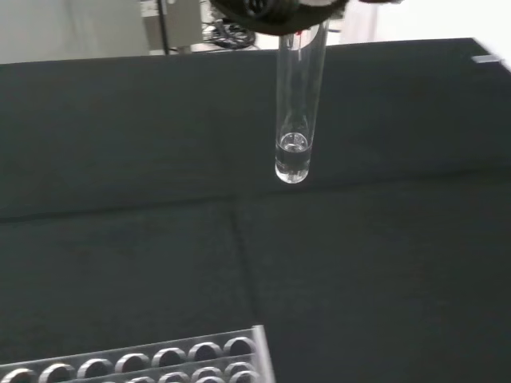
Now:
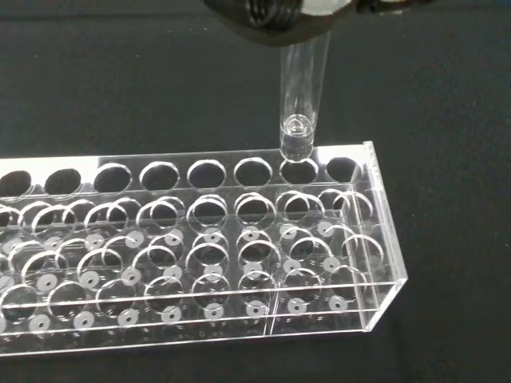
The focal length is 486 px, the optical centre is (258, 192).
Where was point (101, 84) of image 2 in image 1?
[54, 275]
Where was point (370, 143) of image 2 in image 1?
[262, 327]
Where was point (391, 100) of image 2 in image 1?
[293, 268]
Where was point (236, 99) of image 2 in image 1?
[168, 278]
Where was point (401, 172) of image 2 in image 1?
[302, 333]
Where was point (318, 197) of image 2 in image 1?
[228, 368]
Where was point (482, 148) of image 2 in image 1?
[365, 305]
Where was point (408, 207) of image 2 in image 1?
[308, 365]
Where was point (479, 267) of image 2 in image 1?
out of view
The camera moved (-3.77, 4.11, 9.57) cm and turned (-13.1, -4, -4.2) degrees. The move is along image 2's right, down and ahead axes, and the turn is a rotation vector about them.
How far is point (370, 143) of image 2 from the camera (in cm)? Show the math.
In image 1: (262, 327)
Lens distortion: small
Corrected for the turn = (262, 327) rotated by (13.1, 4, 4.2) degrees = (290, 214)
Shift in x = 290 − 370 = -80 px
Pixels from centre = 290 − 258 = 32 px
Depth = (focal length × move right − pixels from centre × move ahead) / shift = (486 × (-3.77) − 32 × 9.57) / (-80) = (-1832.22 − 306.24) / (-80) = -2138.46 / (-80) = 26.7 cm
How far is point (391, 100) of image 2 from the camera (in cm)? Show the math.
In image 1: (293, 268)
Lens distortion: small
Corrected for the turn = (293, 268) rotated by (13.1, 4, 4.2) degrees = (325, 160)
Shift in x = 325 − 391 = -66 px
Pixels from centre = 325 − 258 = 67 px
Depth = (focal length × move right − pixels from centre × move ahead) / shift = (486 × (-3.77) − 67 × 9.57) / (-66) = (-1832.22 − 641.19) / (-66) = -2473.41 / (-66) = 37.5 cm
